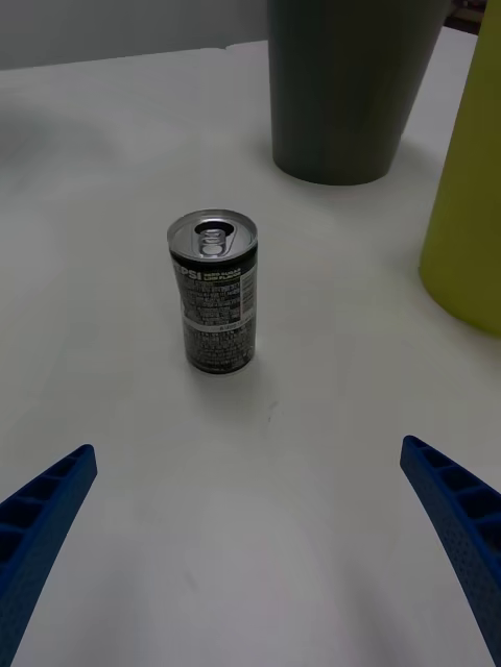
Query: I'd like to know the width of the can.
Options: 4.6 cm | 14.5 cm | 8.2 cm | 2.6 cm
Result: 4.6 cm
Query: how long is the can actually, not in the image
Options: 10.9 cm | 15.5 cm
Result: 10.9 cm
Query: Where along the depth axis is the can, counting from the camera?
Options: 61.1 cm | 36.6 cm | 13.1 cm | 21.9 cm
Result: 21.9 cm
